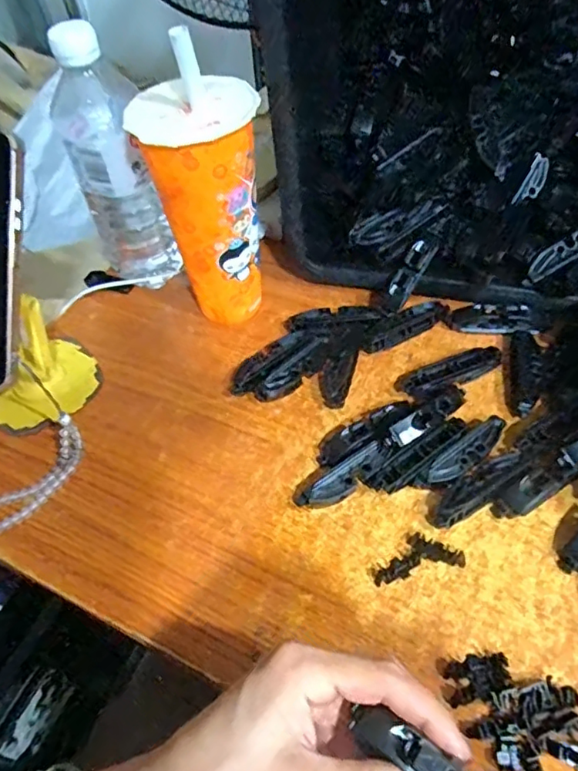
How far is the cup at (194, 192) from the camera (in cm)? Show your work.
Edges: (177, 26), (234, 324)
Physical size ~ 23.4 cm
Size in the image = sqrt((234 - 177)**2 + (324 - 26)**2) = 303 px
Focal length ~ 560 px
Distance = focal length * physical size / size in the image = 560 * 23.4 / 303 = 43.2 cm
